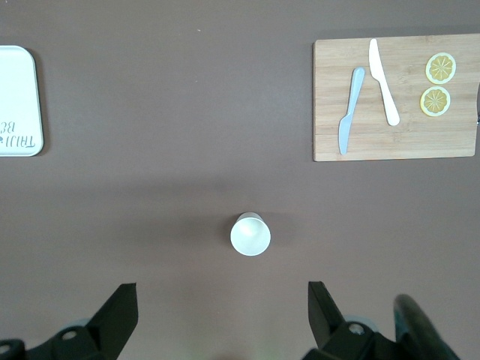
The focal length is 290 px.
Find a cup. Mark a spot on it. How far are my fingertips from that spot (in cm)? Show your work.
Where the fingertips would meet: pixel (222, 286), depth ≈ 16.4 cm
Cup: pixel (250, 235), depth ≈ 57.8 cm
Forward = object depth - fingertip depth = 57.8 - 16.4 = 41.4 cm
Right of the fingertips ≈ 2.9 cm
Down from the fingertips ≈ 4.9 cm
Straight-line distance = sqrt(forward^2 + right^2 + down^2) = sqrt(41.4^2 + 2.9^2 + 4.9^2) = 41.8 cm
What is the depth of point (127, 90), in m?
0.595
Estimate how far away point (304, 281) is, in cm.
65.4
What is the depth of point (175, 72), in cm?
58.8
